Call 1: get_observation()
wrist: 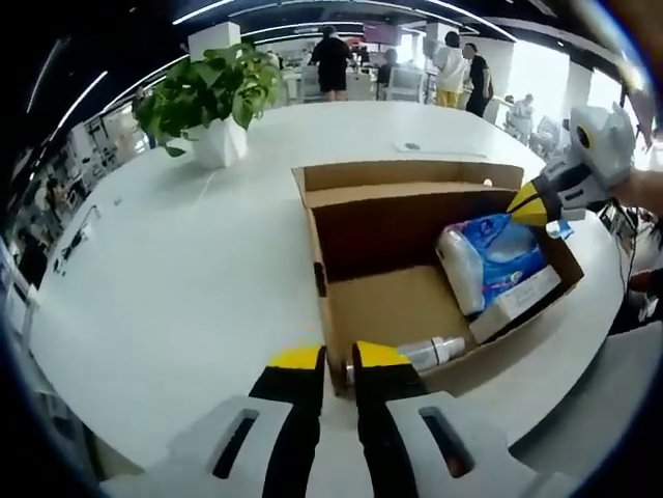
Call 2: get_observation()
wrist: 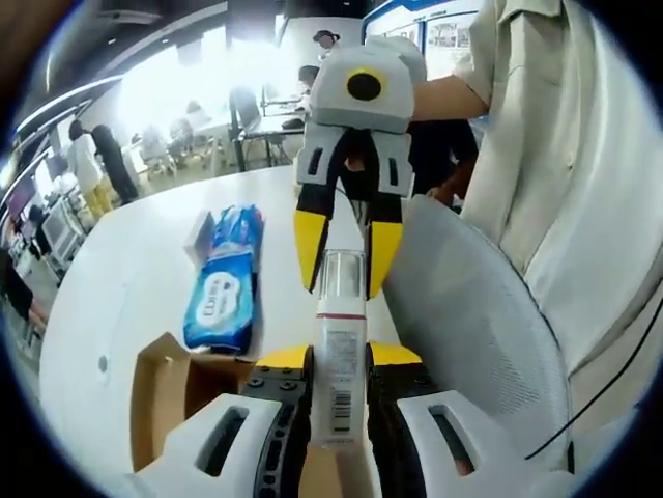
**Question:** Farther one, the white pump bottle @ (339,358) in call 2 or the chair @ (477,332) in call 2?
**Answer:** the chair

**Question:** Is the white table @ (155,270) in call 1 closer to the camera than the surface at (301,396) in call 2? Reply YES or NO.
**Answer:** NO

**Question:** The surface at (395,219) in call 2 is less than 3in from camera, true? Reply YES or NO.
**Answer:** NO

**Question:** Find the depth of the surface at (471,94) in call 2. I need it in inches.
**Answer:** 9in

